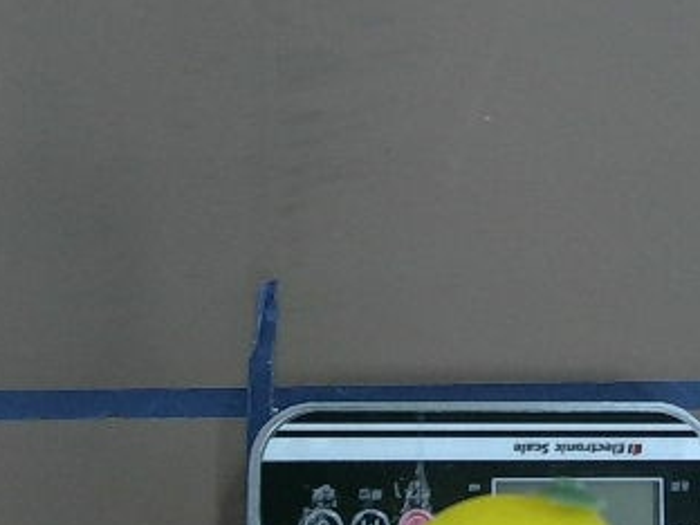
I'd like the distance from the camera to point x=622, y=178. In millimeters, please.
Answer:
353mm
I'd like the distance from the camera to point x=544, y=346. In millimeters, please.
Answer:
345mm
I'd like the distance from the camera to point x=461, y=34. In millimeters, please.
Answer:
363mm
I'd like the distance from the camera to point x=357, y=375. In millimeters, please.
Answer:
346mm
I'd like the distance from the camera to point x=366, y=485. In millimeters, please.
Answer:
319mm
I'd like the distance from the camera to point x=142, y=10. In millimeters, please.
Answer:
368mm
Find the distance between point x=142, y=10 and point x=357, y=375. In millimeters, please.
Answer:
144mm
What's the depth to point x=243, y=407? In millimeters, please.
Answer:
346mm
